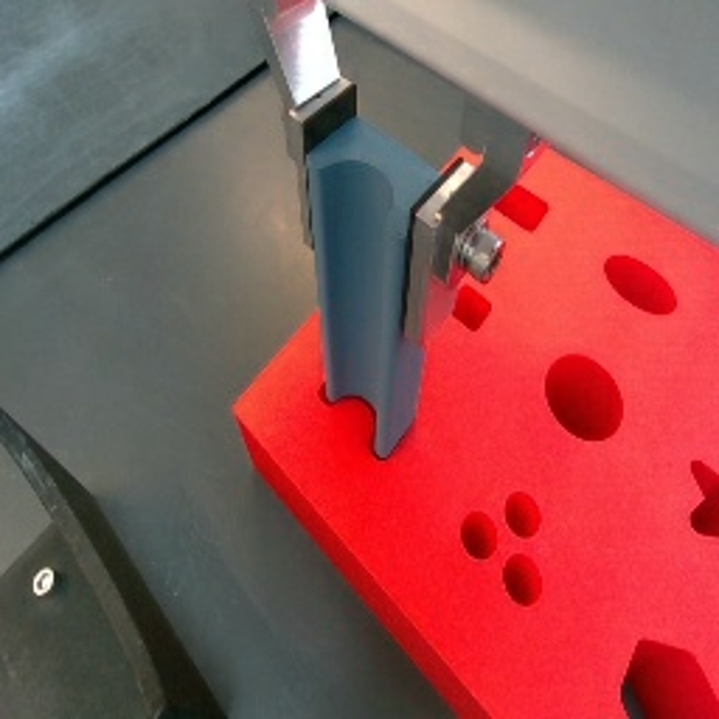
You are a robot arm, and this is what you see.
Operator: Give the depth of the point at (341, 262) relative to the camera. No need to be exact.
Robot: 16cm
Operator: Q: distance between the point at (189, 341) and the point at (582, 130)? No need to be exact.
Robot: 25cm
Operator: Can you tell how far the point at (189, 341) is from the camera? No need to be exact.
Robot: 28cm
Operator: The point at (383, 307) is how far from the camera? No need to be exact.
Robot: 14cm
